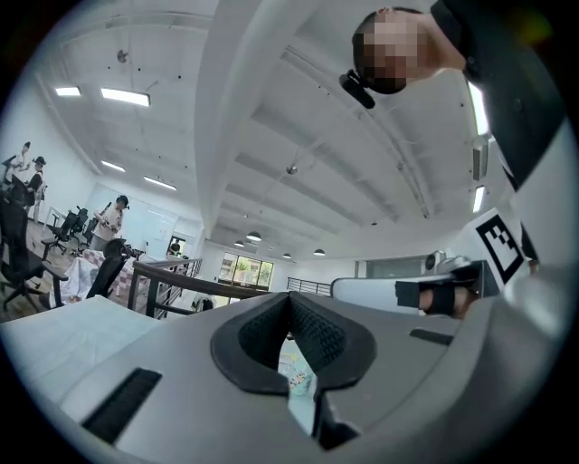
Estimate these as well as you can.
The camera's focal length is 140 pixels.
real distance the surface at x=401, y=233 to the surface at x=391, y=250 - 0.82 m
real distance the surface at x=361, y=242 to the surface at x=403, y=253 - 1.87 m
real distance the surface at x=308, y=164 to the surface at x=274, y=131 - 1.22 m
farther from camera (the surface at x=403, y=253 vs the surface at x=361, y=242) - the surface at x=361, y=242
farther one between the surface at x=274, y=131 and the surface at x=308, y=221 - the surface at x=308, y=221
